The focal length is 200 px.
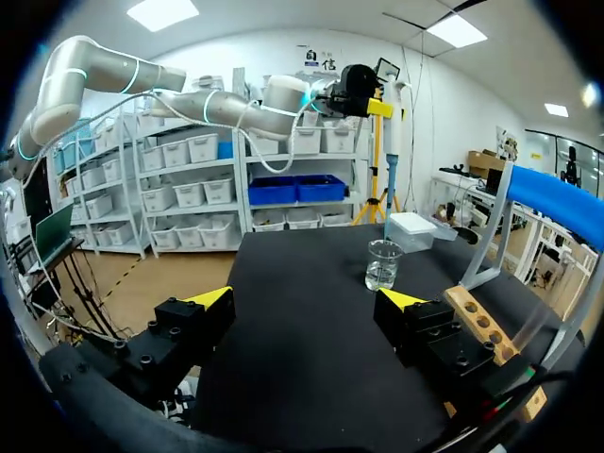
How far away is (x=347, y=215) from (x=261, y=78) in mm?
1843

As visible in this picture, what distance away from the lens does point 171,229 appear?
1684 millimetres

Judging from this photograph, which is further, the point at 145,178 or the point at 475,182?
the point at 145,178

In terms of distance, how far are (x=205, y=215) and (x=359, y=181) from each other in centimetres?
179.6

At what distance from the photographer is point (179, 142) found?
1452mm

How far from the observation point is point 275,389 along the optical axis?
175 millimetres

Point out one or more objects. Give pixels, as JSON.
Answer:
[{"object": "beaker", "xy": [384, 265]}]

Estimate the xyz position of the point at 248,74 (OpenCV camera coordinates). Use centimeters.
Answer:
(-64.7, -166.0, 173.2)

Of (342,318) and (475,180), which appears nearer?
(342,318)

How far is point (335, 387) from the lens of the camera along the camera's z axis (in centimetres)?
17.6

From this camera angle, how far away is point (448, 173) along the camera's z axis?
182.3 cm

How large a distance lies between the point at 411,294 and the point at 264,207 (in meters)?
1.540

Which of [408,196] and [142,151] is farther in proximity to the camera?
[408,196]

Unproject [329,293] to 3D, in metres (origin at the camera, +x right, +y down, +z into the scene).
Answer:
(0.044, 0.134, 0.349)

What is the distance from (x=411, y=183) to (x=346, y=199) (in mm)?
1199

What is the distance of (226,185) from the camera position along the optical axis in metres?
1.690

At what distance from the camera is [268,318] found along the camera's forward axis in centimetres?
29.2

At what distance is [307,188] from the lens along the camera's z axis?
1674mm
